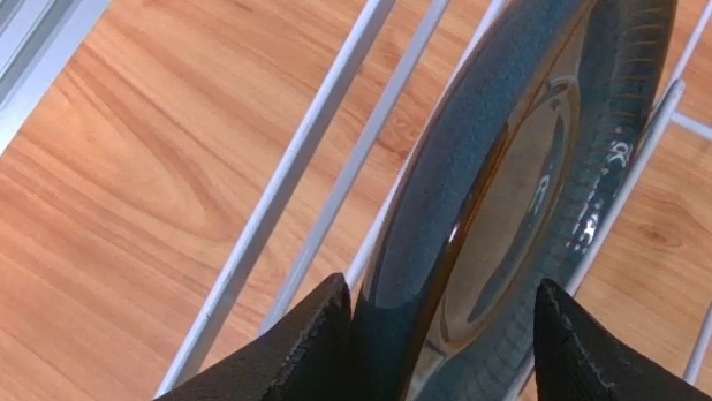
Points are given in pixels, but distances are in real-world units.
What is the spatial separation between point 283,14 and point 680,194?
145 mm

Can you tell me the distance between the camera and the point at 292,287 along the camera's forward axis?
8.00 inches

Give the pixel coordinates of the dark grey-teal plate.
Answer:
(512, 164)

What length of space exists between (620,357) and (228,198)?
0.174m

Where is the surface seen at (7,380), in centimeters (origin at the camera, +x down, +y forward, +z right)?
(5.8, 25.5, -11.1)

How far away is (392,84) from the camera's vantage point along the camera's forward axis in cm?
24.7

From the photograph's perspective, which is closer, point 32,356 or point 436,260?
point 436,260

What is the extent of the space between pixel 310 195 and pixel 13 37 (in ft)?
0.446

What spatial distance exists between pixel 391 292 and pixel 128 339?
0.525 ft

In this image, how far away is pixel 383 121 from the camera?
24.6 cm

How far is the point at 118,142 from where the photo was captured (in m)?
0.260

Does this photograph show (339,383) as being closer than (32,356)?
Yes

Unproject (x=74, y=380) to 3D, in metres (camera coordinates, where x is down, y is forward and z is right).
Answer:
(0.058, 0.252, -0.090)

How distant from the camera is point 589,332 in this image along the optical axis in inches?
4.27

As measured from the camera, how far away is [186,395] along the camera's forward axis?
0.301 ft

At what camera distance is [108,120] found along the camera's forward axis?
0.261m

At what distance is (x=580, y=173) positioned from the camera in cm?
20.9

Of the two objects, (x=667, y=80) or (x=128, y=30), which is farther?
(x=128, y=30)
